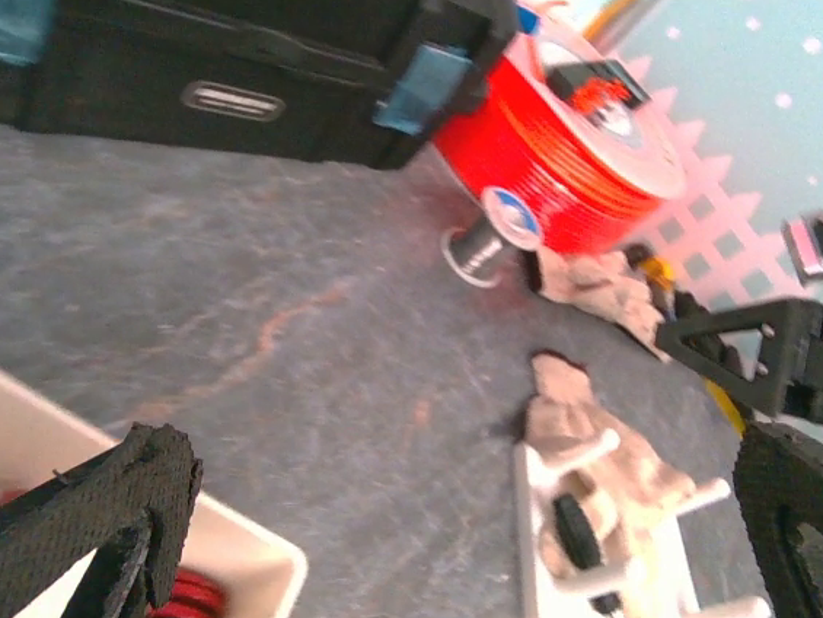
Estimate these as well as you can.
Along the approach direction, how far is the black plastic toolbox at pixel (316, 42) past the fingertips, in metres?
Approx. 0.308 metres.
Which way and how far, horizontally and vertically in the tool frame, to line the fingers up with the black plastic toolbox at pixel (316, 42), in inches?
Go 3.9 inches left and 2.1 inches up.
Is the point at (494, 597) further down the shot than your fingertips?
Yes.
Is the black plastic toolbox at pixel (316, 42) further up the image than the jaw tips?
Yes.
